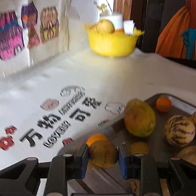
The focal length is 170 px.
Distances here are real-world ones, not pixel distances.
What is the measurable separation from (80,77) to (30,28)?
0.19 meters

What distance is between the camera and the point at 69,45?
1.849ft

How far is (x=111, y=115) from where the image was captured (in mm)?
316

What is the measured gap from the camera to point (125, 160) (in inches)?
4.14

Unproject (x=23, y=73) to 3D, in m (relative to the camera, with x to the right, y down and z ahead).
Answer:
(-0.195, -0.064, 0.403)

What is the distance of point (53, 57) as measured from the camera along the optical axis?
19.89 inches

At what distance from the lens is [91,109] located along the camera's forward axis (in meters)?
0.33

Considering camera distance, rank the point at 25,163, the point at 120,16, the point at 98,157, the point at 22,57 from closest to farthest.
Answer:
1. the point at 25,163
2. the point at 98,157
3. the point at 22,57
4. the point at 120,16

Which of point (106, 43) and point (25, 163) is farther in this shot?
point (106, 43)

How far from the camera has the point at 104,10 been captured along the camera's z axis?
0.56m

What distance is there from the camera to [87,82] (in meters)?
0.42

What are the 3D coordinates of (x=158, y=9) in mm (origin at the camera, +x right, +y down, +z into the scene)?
(327, -493, 776)

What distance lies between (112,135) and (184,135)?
0.12 metres

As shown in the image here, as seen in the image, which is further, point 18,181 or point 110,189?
point 110,189

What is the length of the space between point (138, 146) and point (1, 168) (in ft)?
0.66

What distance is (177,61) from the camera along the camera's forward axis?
98.8cm

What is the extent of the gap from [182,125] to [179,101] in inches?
5.61
